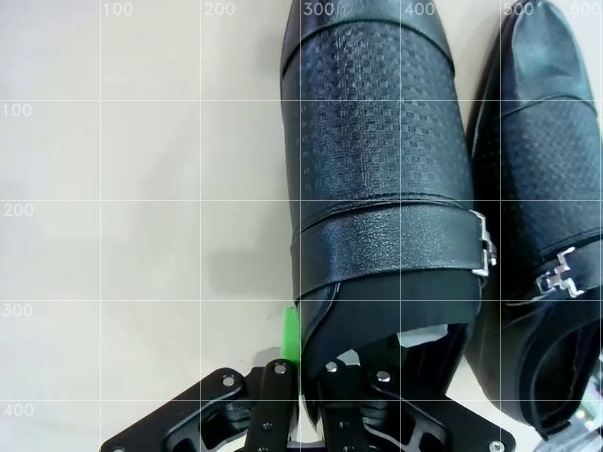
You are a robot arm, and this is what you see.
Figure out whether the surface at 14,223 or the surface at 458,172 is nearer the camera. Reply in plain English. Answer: The closer one is the surface at 458,172.
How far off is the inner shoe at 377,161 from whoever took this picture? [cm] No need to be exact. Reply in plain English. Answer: About 11 centimeters.
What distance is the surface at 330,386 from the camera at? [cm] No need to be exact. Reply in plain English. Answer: Approximately 9 centimeters.
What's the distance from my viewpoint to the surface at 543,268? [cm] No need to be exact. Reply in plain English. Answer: Around 14 centimeters.
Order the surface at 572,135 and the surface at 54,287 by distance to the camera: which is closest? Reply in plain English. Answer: The surface at 572,135, it seems.
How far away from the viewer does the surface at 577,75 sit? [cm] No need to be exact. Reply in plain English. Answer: That's 13 centimeters.
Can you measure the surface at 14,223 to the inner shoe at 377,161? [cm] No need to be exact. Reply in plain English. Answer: Around 22 centimeters, point to point.
